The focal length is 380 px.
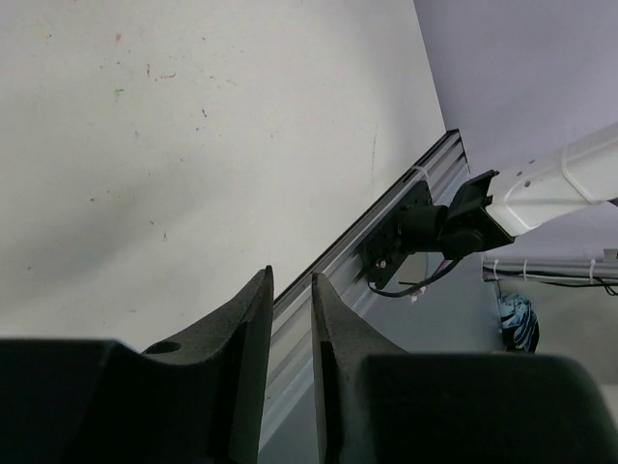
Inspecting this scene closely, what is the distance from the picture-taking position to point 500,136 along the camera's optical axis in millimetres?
664

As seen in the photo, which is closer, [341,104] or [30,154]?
[30,154]

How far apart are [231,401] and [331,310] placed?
0.138 ft

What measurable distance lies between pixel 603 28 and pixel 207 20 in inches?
20.83

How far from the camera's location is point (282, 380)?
37.1cm

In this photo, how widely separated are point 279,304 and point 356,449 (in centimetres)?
34.6

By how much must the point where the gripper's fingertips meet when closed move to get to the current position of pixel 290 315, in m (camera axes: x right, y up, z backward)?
(-0.012, -0.064, -0.232)

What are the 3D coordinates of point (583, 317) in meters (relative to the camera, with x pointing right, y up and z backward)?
(0.594, -0.179, -0.804)

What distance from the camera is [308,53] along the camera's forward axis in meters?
0.41

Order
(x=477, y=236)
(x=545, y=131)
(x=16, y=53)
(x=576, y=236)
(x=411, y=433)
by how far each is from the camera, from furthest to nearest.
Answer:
(x=576, y=236) → (x=545, y=131) → (x=477, y=236) → (x=16, y=53) → (x=411, y=433)

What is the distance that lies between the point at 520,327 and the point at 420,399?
3.105ft

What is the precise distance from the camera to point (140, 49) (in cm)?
27.7

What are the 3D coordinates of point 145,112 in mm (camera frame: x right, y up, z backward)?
(-121, 90, -279)

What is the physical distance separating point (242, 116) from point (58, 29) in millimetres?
147

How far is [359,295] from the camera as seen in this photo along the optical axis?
467 millimetres

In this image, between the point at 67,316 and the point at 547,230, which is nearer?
the point at 67,316

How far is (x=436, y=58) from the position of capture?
646 mm

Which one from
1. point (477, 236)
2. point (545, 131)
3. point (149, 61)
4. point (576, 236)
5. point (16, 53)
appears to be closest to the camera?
point (16, 53)

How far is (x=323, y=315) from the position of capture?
0.10 metres

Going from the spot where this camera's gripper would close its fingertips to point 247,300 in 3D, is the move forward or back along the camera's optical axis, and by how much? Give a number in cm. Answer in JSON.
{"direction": "back", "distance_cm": 4.1}

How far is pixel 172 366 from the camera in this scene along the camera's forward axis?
42 millimetres

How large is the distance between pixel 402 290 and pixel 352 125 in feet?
0.79

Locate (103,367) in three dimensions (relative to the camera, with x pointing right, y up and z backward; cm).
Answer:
(-1.8, -1.2, -3.2)

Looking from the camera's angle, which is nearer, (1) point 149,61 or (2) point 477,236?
(1) point 149,61

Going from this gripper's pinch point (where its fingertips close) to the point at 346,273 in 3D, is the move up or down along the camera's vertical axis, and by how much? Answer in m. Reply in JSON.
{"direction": "down", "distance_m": 0.028}

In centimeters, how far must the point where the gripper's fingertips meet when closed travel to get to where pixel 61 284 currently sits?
17.5

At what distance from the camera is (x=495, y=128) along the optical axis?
66.0 cm
